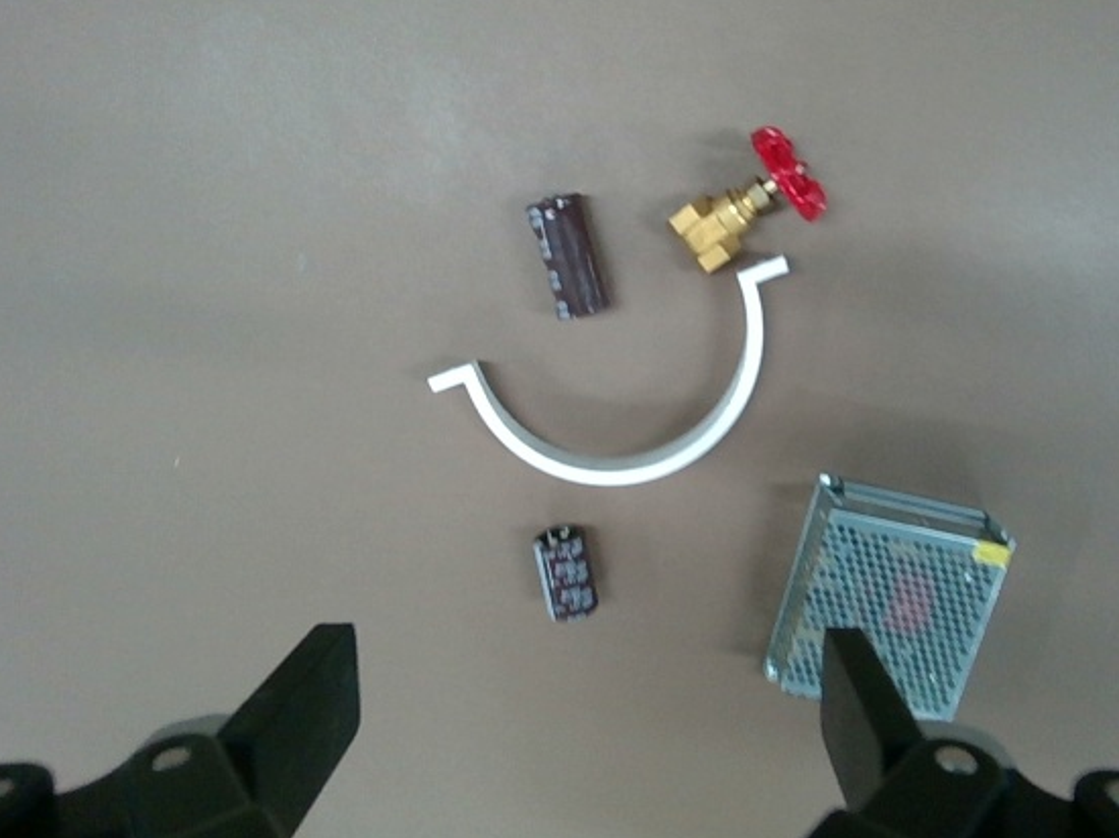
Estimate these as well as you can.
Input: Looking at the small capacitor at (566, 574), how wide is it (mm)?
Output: About 28 millimeters, judging by the image.
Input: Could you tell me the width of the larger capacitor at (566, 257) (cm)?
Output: Around 2.8 centimeters, I'd say.
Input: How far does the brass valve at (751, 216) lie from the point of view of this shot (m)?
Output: The brass valve at (751, 216) sits about 0.395 meters away.
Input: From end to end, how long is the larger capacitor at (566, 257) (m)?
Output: 0.062 meters or so.
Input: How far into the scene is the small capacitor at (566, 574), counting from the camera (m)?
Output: The camera is 0.440 meters from the small capacitor at (566, 574).
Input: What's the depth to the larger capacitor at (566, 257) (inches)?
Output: The depth is 15.7 inches.
